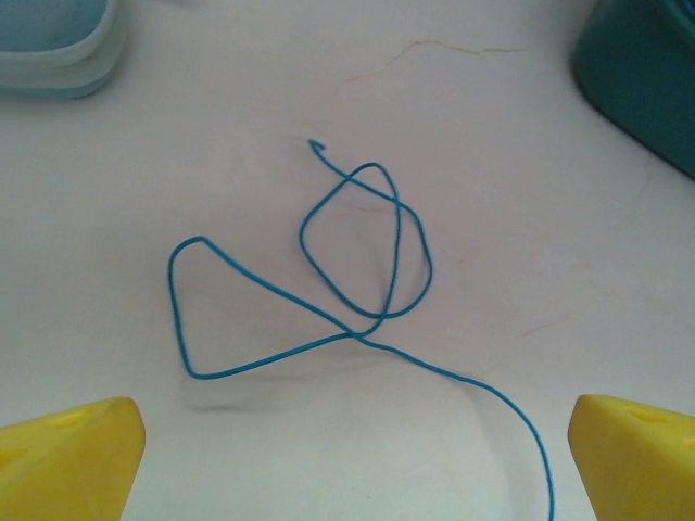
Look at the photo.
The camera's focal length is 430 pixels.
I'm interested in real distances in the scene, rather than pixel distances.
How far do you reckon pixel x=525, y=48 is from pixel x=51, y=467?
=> 293 mm
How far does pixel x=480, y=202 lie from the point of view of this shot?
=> 213 mm
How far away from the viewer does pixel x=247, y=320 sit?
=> 167 mm
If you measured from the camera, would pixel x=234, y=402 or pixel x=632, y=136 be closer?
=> pixel x=234, y=402
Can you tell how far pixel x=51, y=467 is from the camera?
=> 68 mm
